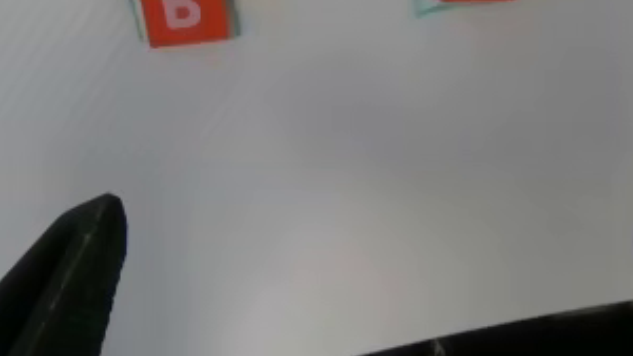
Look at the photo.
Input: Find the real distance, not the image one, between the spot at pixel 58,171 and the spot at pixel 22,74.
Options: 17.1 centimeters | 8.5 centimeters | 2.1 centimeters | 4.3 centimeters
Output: 4.3 centimeters
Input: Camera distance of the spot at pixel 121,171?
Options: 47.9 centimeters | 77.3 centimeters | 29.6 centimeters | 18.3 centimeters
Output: 29.6 centimeters
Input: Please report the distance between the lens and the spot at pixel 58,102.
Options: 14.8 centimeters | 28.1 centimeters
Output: 28.1 centimeters
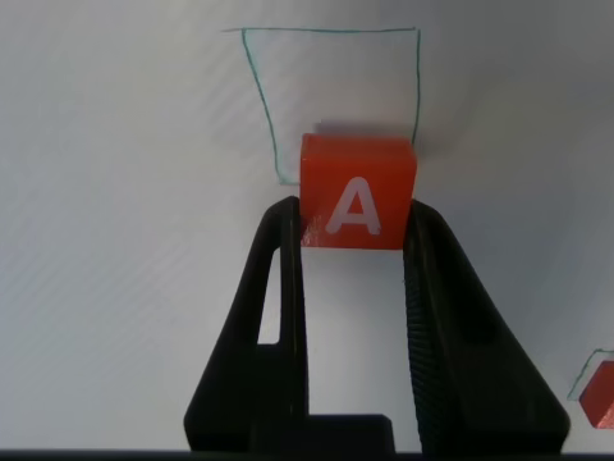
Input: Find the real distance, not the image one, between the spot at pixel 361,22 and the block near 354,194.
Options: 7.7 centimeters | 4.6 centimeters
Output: 4.6 centimeters
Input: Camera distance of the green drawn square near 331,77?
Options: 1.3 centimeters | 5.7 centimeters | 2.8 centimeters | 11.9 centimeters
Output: 11.9 centimeters
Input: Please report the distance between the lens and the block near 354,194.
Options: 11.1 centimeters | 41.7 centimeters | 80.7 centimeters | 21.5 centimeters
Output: 11.1 centimeters
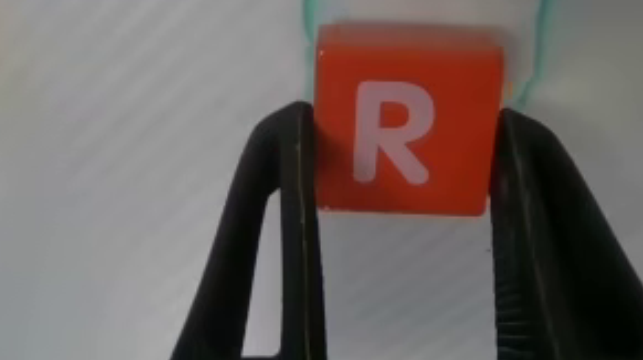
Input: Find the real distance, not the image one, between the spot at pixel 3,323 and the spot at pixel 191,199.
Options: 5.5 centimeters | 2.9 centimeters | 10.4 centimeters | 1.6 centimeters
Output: 5.5 centimeters
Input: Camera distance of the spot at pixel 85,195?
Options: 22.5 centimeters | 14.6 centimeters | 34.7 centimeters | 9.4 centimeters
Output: 14.6 centimeters
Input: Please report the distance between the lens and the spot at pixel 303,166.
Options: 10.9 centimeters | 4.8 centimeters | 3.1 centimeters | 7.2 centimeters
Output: 10.9 centimeters
